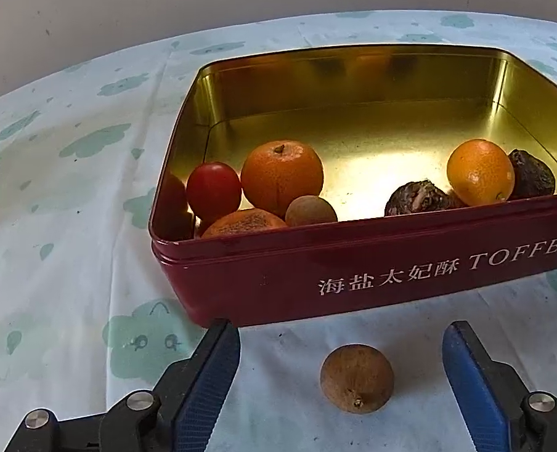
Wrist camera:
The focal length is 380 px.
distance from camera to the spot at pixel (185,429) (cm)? approximately 7.5 centimeters
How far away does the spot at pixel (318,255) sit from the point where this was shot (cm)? approximately 12.9 centimeters
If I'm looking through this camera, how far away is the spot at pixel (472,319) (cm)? approximately 14.2 centimeters
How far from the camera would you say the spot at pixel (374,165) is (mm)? approximately 225 millimeters
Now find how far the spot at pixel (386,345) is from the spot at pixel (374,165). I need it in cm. approximately 12.0 centimeters
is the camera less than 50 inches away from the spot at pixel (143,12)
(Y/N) Y
